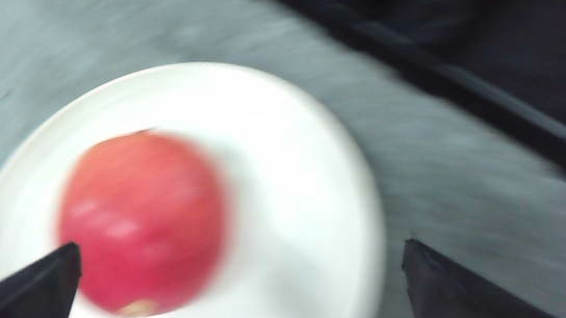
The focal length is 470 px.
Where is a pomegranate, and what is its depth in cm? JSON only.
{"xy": [144, 210], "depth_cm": 18.6}
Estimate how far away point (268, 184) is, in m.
0.242
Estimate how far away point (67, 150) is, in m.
0.267
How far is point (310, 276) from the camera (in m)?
0.213
